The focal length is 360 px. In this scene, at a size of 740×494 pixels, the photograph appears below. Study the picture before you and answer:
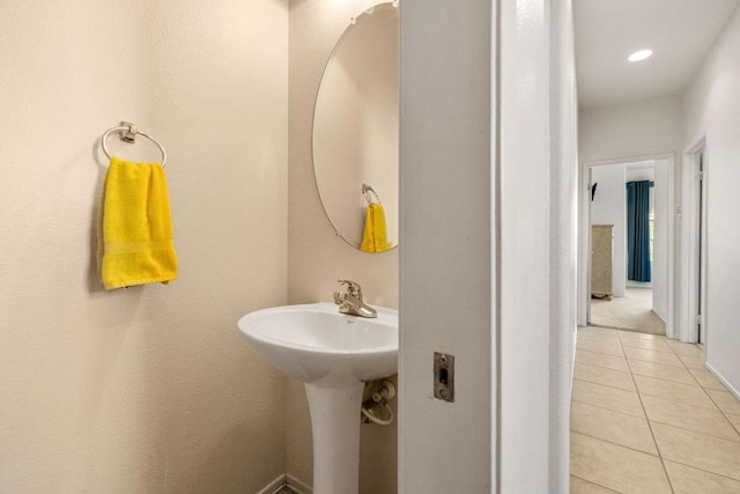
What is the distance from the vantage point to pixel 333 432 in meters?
1.16

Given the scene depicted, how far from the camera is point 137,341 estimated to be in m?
1.19

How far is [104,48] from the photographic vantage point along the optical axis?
110 cm

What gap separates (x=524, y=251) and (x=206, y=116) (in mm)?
1309

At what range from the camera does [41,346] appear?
99cm

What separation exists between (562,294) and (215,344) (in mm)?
1252

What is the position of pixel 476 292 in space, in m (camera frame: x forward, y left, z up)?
(0.44, -0.13, -0.06)

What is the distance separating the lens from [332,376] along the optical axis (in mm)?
984

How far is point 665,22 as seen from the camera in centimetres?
257

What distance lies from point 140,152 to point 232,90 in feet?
1.53

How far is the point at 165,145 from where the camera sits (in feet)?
4.13

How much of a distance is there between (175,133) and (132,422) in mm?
990

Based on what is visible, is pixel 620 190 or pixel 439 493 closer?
pixel 439 493

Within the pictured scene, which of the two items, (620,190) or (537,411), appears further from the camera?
(620,190)

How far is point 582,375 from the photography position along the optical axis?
110 inches

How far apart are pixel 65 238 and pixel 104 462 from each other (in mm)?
698

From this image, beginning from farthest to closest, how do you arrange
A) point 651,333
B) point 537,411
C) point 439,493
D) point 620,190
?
point 620,190 → point 651,333 → point 537,411 → point 439,493

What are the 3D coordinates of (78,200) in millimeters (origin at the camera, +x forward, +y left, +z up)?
(1058, 862, 137)

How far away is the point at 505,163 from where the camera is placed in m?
0.44

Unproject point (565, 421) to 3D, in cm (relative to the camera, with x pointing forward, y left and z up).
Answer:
(80, -44, -39)

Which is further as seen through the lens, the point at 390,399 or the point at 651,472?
the point at 651,472

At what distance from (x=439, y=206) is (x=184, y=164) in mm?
1170

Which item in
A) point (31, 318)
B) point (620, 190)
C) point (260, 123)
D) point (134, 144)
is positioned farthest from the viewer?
point (620, 190)
